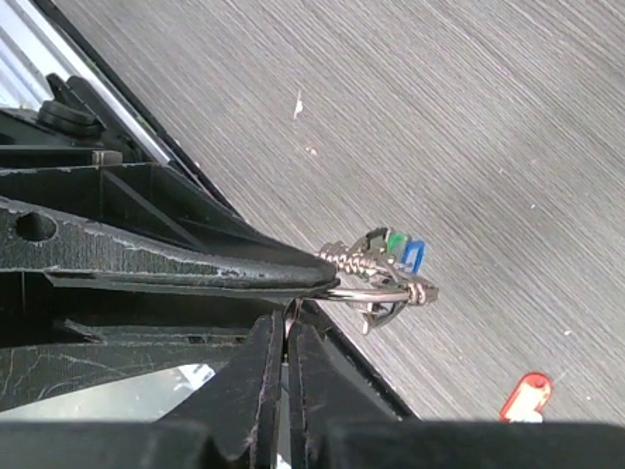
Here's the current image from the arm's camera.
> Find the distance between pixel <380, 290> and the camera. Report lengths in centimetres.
17.7 centimetres from the camera.
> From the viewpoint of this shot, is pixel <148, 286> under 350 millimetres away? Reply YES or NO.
YES
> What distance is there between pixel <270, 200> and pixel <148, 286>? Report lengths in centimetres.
Somewhere around 32.4 centimetres.
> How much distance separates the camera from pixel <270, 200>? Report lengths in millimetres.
I'd say 468 millimetres.
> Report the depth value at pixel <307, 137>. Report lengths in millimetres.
Looks like 458 millimetres.
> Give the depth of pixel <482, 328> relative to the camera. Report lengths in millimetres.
The depth is 418 millimetres.
